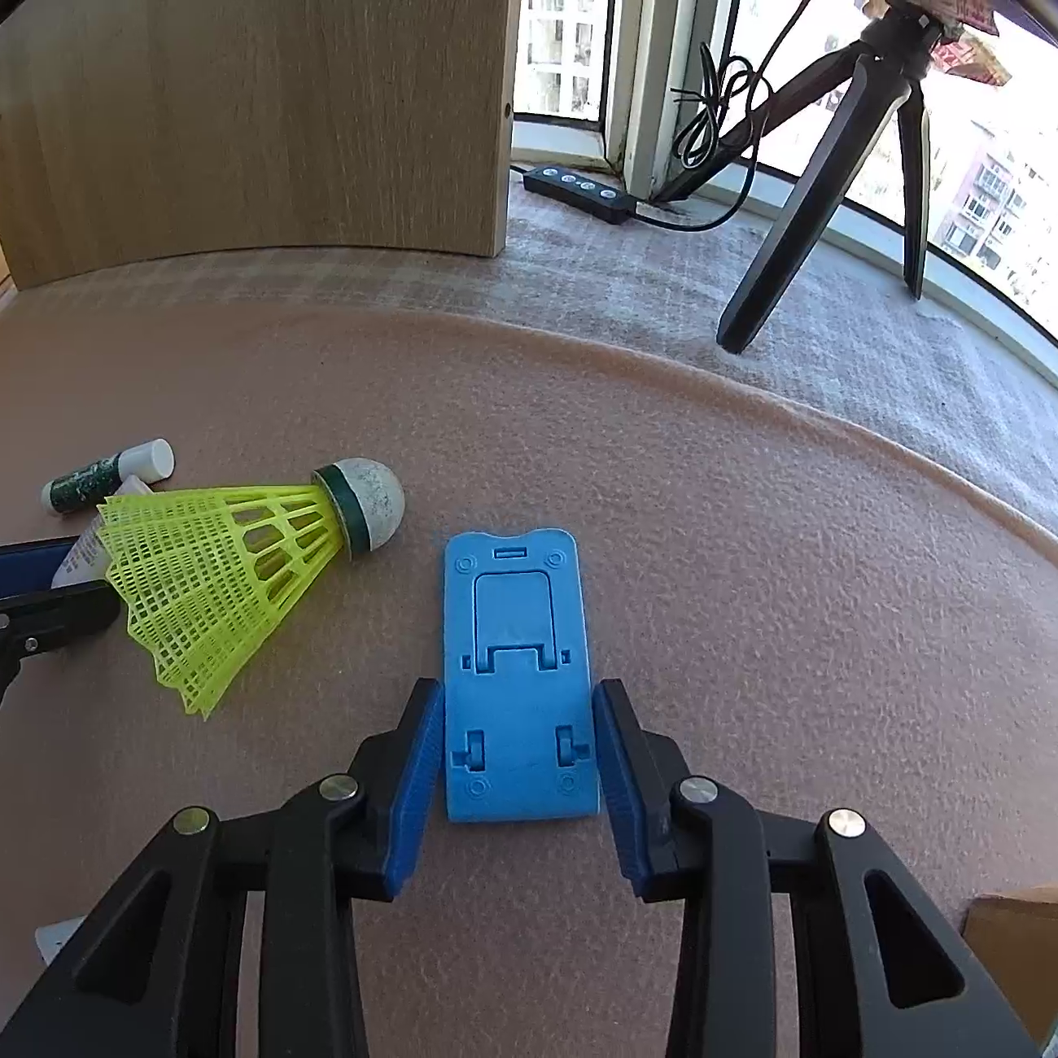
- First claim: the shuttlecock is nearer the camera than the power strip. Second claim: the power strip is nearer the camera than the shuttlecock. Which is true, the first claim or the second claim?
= the first claim
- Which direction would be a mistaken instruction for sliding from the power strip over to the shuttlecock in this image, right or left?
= right
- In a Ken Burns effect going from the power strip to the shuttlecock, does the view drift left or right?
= left
